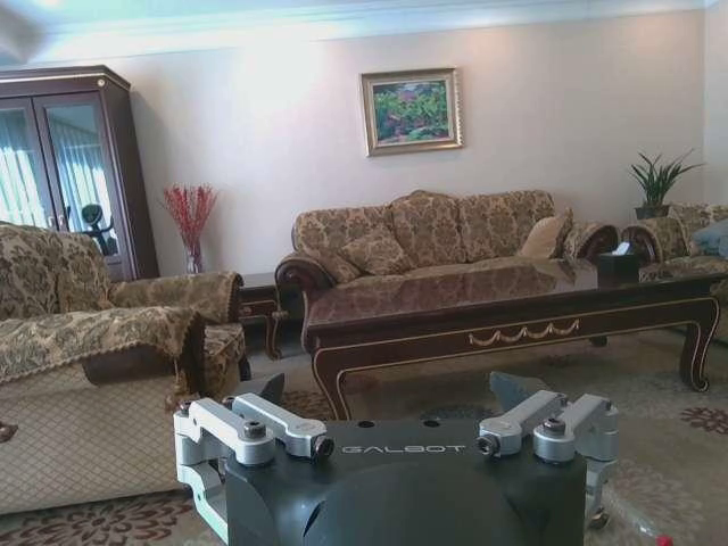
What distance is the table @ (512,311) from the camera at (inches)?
Close to 68.1in.
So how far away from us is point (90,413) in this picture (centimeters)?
Close to 139.9cm.
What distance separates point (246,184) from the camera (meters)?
It's 3.584m away.
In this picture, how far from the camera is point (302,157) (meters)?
Point (302,157) sits about 3.599m away.
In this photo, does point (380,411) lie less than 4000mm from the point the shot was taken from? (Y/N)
Y
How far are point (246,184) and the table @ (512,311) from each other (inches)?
It comes to 100.6in.
